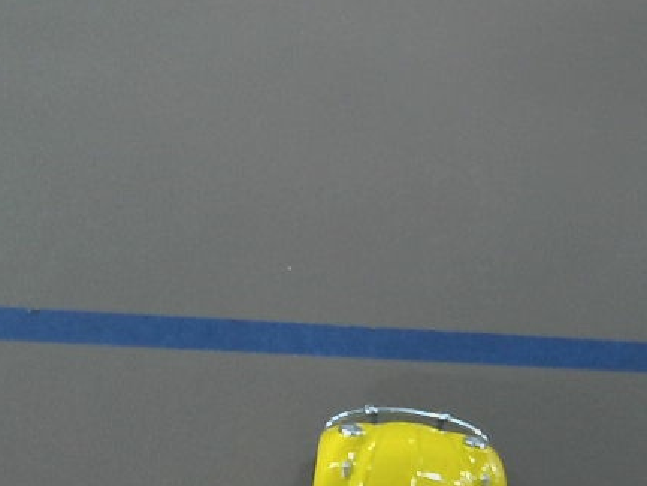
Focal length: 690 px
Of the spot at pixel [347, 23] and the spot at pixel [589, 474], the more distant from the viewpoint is the spot at pixel [347, 23].
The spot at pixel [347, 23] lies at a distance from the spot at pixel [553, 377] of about 147 mm.
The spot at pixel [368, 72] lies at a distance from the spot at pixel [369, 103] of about 14 mm.
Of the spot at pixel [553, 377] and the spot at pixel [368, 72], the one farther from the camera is the spot at pixel [368, 72].
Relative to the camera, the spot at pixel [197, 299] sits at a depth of 207 mm.
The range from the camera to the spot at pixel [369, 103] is 246 mm.
